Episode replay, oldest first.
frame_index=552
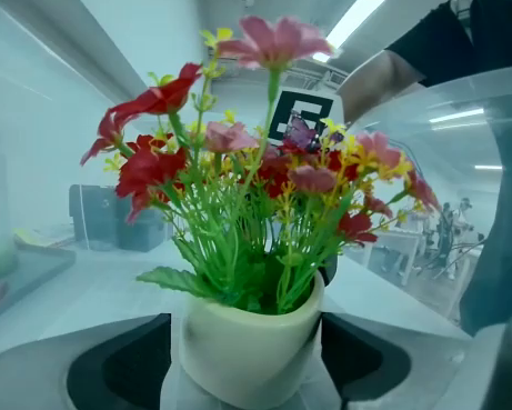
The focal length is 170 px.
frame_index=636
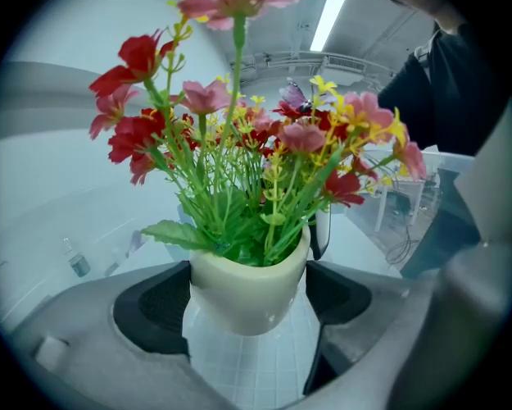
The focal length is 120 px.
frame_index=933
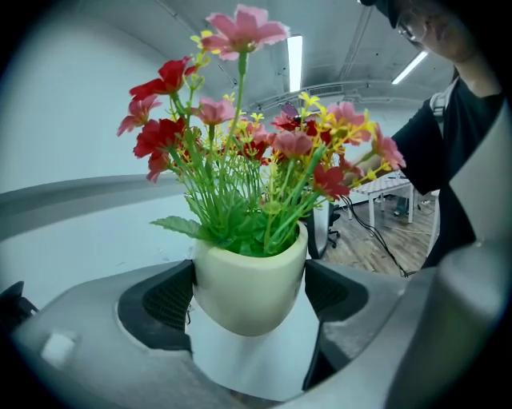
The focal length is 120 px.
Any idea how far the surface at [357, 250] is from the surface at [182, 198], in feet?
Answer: Looks like 7.6 ft.
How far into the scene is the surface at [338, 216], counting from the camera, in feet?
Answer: That's 5.6 ft.
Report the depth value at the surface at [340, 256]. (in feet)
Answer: 4.5 ft from the camera.
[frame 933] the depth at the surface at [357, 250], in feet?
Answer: Roughly 4.3 ft.
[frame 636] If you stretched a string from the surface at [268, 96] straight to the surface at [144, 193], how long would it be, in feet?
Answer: It's about 10.6 ft.
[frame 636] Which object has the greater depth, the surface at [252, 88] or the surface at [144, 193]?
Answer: The surface at [252, 88] is farther.
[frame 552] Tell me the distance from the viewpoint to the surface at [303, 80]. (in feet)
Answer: I'd say 9.4 ft.
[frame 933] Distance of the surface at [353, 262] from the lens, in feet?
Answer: 3.8 ft or so.
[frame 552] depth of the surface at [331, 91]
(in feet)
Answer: 8.3 ft or so.
